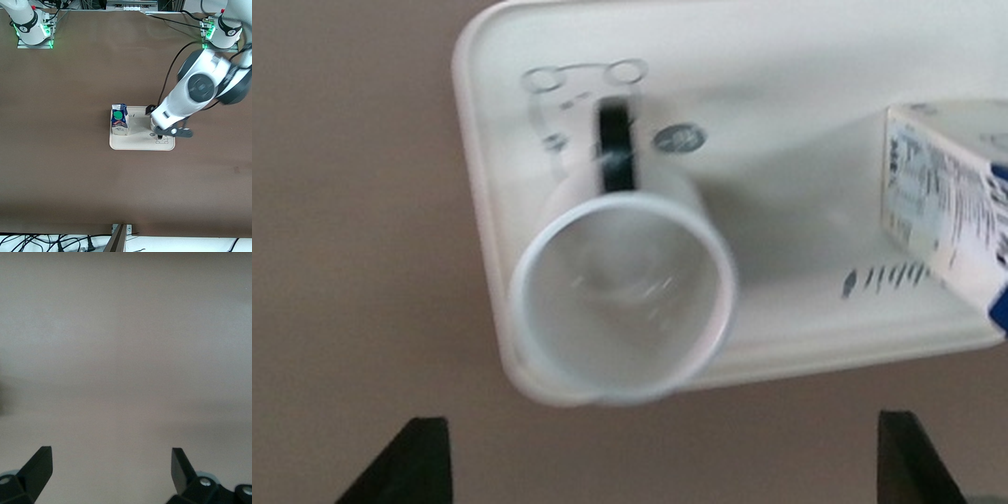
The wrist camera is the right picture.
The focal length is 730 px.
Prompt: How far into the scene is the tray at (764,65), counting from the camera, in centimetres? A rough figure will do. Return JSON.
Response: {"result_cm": 37}

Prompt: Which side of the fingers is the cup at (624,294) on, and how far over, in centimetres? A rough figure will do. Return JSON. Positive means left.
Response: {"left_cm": 4}

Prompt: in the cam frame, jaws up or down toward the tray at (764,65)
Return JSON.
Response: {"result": "up"}

